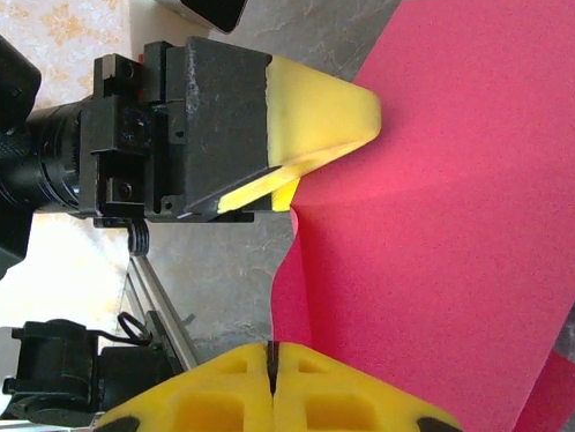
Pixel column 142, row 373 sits 44.7 cm from the camera.
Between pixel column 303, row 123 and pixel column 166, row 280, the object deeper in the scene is pixel column 166, row 280.
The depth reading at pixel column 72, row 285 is 72.5 cm.
